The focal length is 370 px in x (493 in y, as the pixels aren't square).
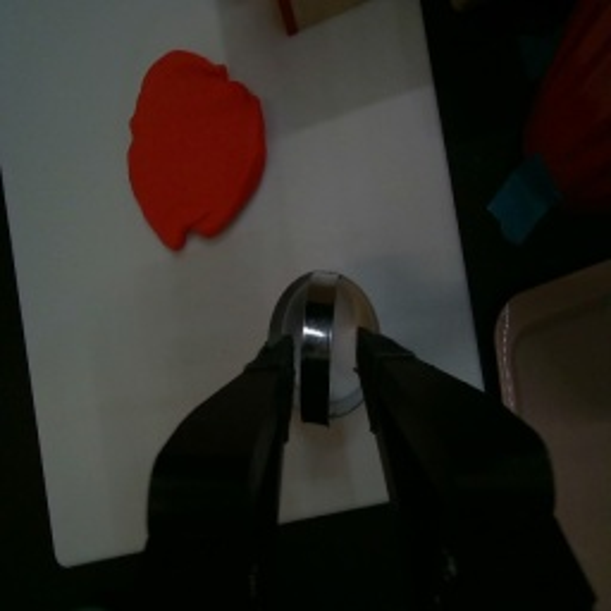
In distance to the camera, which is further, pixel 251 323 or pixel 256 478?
pixel 251 323

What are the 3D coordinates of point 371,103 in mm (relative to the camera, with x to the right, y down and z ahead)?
(40, -92, 226)

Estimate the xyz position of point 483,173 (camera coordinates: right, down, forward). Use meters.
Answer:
(0.110, -0.061, 0.229)

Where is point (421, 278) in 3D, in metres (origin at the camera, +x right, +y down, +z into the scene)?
(0.070, -0.013, 0.226)

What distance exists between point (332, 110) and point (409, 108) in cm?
4.6

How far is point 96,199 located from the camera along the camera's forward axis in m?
0.245

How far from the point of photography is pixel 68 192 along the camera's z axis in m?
0.247

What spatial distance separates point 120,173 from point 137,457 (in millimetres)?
141

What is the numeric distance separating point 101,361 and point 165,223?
0.084 meters

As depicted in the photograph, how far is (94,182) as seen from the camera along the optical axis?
245 millimetres

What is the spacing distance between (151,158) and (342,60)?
0.128 meters

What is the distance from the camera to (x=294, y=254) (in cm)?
23.3

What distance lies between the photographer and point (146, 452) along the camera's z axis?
24.7cm

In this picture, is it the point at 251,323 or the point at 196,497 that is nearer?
the point at 196,497

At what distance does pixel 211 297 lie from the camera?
0.786 ft

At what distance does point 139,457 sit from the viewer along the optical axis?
24.7 cm

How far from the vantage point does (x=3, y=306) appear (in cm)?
26.0

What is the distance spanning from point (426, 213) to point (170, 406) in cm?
18.6

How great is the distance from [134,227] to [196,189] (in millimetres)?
48

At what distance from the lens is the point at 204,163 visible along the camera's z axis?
0.231 m
